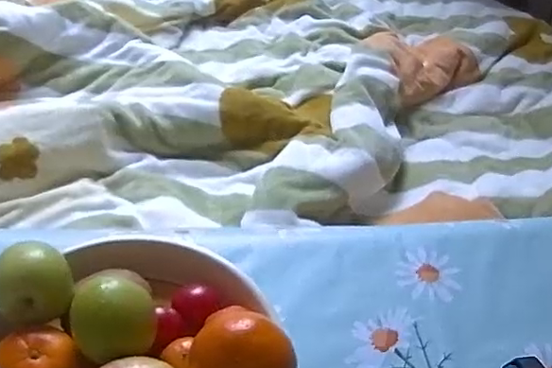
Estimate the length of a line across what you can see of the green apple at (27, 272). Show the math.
Physical size ≈ 5.1 cm
Edge pixels: (18, 243), (44, 322)
Size in pixels = √((44 - 18)² + (322 - 243)²) = 83 px
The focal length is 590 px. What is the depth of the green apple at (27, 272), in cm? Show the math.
Distance from the camera = focal length × physical size / size in pixels = 590 × 5.1 / 83 = 36.3 cm
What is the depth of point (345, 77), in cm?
91.3
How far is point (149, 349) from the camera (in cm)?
33.3
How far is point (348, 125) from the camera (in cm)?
79.8
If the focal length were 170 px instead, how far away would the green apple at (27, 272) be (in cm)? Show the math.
Distance from the camera = focal length × physical size / size in pixels = 170 × 5.1 / 83 = 10.4 cm
